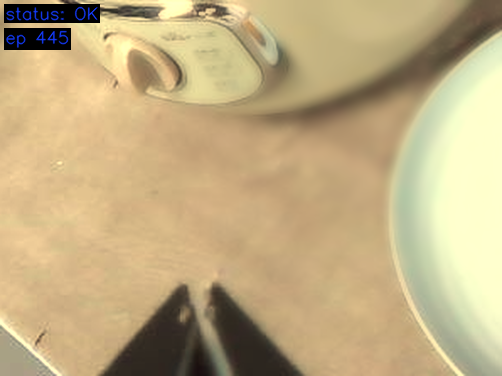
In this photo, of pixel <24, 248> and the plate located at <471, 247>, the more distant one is pixel <24, 248>.
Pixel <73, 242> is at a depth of 42.8 centimeters.
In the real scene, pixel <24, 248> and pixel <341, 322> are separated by 19.6 centimeters, point to point.
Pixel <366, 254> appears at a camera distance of 36.1 centimeters.
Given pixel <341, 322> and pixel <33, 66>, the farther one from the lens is pixel <33, 66>.
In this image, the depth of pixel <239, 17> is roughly 31.0 centimeters.
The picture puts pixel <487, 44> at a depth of 35.2 centimeters.
